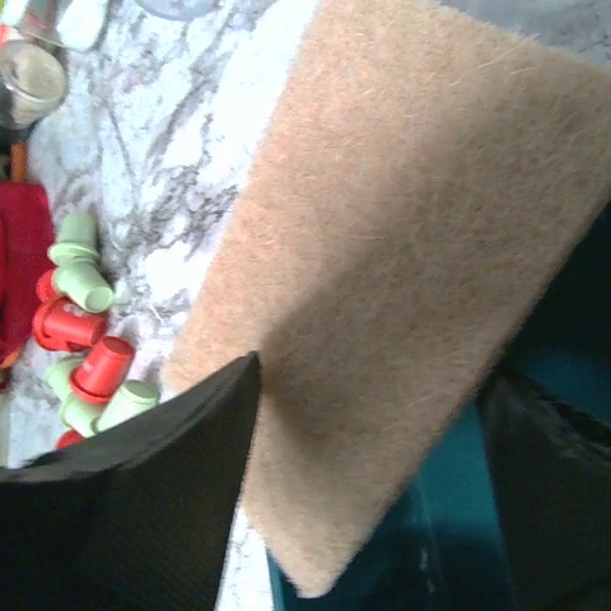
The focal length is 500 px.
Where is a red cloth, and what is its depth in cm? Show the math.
Position in the image: (9, 228)
Edges: (9, 183), (9, 354)
Apparent size = 354 − 183 = 171 px
Physical size ≈ 18.2 cm
Depth = focal length × physical size / apparent size = 500 × 18.2 / 171 = 53.2 cm
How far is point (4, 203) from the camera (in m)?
0.523
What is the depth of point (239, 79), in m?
0.303
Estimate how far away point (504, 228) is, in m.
0.102
